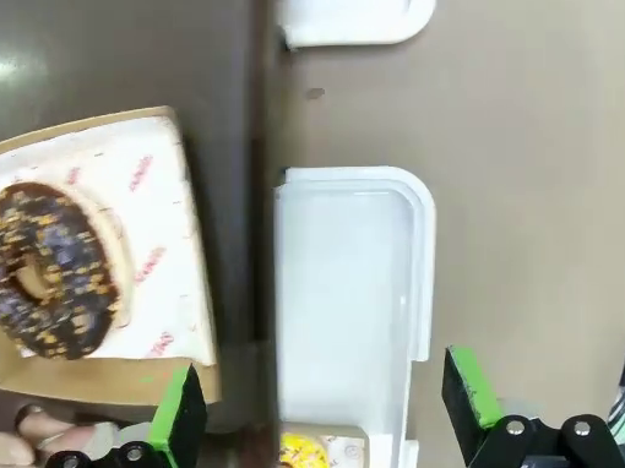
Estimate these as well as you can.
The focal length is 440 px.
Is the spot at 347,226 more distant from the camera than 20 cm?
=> yes
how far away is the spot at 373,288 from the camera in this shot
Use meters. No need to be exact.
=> approx. 0.41 m
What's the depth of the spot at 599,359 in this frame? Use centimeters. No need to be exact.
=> approx. 41 cm
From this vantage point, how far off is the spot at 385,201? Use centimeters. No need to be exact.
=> approx. 39 cm
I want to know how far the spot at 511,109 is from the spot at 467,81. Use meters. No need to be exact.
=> approx. 0.05 m
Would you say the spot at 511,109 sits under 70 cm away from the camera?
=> yes
